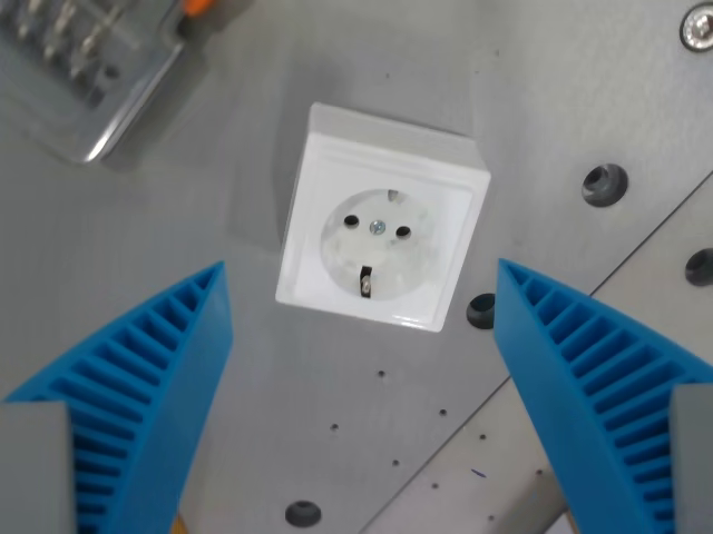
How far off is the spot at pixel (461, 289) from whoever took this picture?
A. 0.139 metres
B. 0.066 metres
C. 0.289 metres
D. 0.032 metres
C. 0.289 metres
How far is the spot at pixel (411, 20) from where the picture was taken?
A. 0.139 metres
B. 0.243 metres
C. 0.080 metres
B. 0.243 metres
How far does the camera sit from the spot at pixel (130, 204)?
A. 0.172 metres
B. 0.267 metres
B. 0.267 metres
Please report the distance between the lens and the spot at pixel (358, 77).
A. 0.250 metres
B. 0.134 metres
A. 0.250 metres
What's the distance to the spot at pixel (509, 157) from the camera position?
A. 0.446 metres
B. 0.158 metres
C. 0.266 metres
C. 0.266 metres
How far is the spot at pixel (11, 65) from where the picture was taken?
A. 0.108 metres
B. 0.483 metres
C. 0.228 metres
C. 0.228 metres
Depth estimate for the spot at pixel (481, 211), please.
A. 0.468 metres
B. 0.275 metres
B. 0.275 metres
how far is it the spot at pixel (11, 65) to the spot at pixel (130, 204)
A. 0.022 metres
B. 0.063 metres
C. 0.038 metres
B. 0.063 metres
